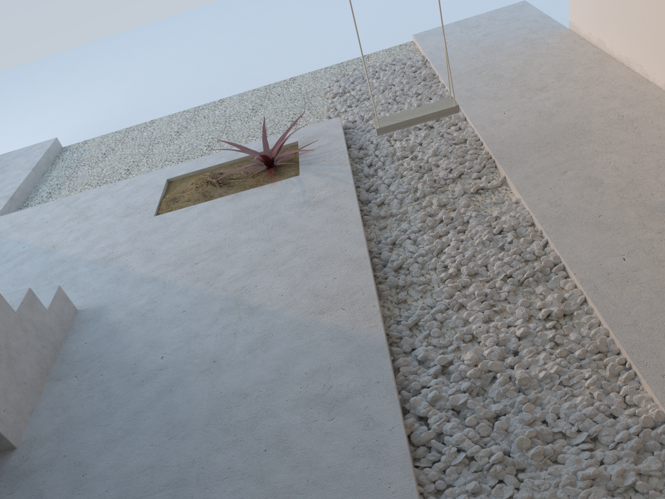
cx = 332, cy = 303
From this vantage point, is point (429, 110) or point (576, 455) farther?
point (429, 110)

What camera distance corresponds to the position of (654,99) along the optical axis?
11.0ft

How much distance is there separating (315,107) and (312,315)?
2.84 meters

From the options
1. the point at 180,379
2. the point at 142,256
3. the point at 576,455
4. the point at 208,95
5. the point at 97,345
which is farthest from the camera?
the point at 208,95

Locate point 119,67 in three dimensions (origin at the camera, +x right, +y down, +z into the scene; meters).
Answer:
(-4.11, -4.54, 11.05)

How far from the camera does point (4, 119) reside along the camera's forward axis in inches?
409

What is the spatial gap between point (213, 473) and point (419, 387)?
0.83 metres

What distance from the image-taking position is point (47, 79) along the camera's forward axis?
1203cm

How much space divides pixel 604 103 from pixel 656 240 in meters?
1.41

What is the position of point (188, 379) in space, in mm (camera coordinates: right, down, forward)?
(-626, 331, 2495)

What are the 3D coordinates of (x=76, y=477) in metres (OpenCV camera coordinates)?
(-1.00, 0.68, 2.24)

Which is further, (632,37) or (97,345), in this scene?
(632,37)

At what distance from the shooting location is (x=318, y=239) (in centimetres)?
307

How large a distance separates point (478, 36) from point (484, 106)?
4.79ft

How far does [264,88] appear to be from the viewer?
5.62m

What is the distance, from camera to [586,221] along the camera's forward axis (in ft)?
8.78

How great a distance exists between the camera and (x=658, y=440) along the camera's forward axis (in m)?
1.82

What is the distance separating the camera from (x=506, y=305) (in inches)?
97.6

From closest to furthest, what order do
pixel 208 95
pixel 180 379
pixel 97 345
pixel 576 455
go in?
pixel 576 455, pixel 180 379, pixel 97 345, pixel 208 95

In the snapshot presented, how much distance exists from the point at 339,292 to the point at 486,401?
886mm

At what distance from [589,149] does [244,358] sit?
2.19 meters

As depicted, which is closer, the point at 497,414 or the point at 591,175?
the point at 497,414

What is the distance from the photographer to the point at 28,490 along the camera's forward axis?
2255mm
